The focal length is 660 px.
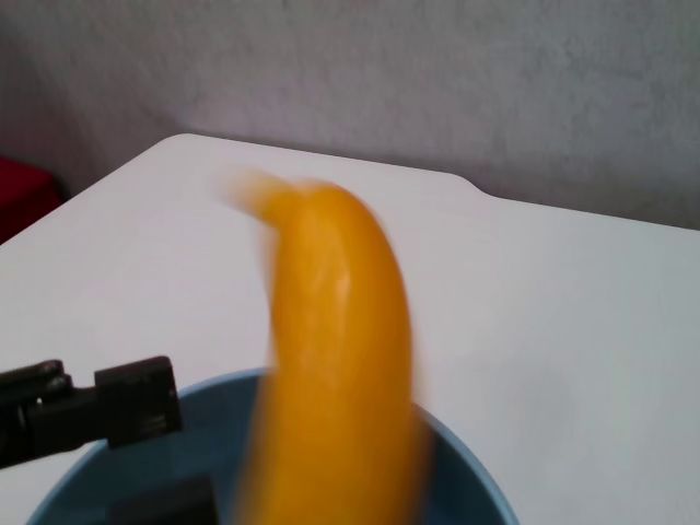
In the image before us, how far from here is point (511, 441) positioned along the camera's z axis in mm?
363

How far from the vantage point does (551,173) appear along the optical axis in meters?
0.548

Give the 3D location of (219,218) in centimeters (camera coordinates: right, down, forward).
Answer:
(-13.3, -4.4, 64.1)

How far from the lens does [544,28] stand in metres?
0.478

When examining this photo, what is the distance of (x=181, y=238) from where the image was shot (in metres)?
0.622

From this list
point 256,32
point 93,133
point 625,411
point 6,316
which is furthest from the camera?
point 93,133

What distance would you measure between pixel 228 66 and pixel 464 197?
0.316m

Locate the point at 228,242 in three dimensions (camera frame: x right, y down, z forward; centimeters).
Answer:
(-11.7, -2.0, 60.0)

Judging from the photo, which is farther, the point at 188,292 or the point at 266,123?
the point at 266,123

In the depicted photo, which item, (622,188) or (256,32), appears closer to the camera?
(622,188)

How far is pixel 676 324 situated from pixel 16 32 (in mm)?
940

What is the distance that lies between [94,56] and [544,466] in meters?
0.763

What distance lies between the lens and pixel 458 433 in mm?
374

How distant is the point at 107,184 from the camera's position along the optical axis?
0.764m

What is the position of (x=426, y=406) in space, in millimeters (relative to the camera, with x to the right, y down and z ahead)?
(41, 85, 396)

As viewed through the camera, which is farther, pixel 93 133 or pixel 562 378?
pixel 93 133

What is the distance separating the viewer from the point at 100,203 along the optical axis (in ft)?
2.378

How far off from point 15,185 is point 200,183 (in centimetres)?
52.9

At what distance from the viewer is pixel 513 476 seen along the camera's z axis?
1.133 feet

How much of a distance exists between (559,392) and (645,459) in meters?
0.060

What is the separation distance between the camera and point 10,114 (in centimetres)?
111.9

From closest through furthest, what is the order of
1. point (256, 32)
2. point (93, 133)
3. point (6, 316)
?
point (6, 316), point (256, 32), point (93, 133)

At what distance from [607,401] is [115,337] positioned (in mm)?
358
